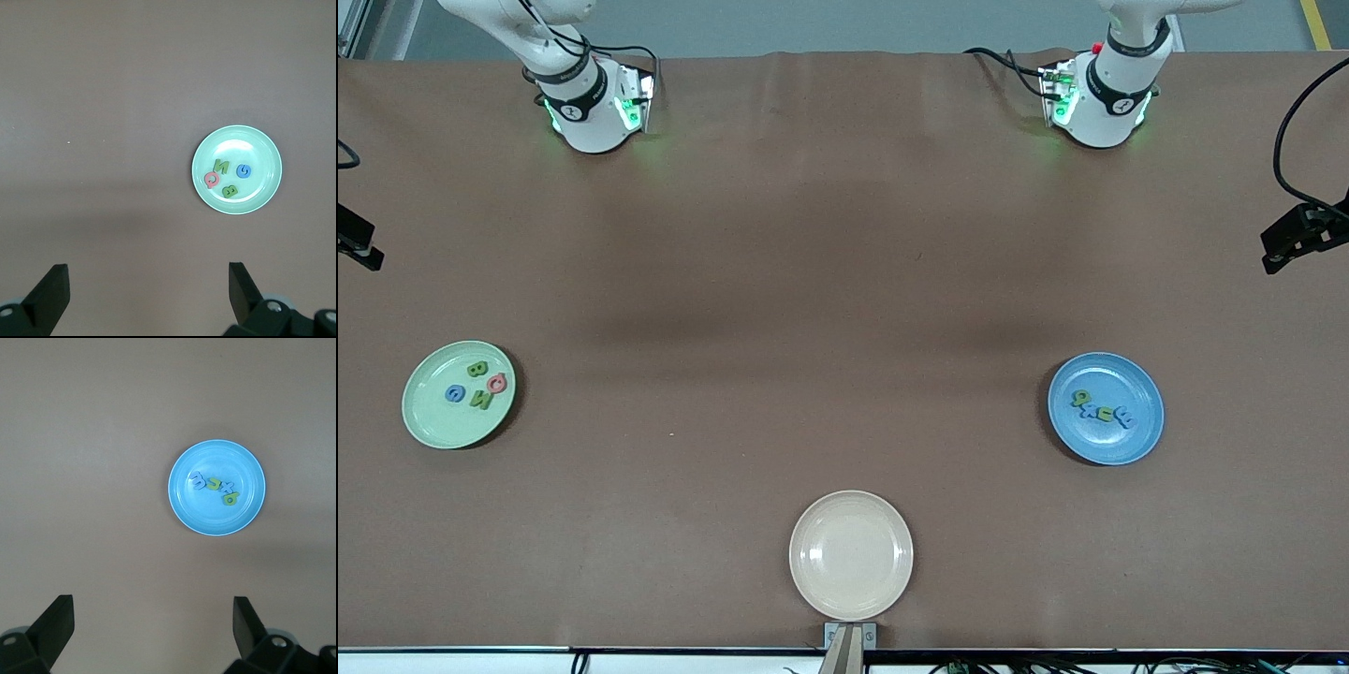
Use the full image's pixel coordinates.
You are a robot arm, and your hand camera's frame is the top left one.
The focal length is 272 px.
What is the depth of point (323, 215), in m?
0.62
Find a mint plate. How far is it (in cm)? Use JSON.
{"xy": [256, 192], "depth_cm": 61.6}
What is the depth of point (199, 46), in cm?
60.0
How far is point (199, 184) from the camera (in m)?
0.61
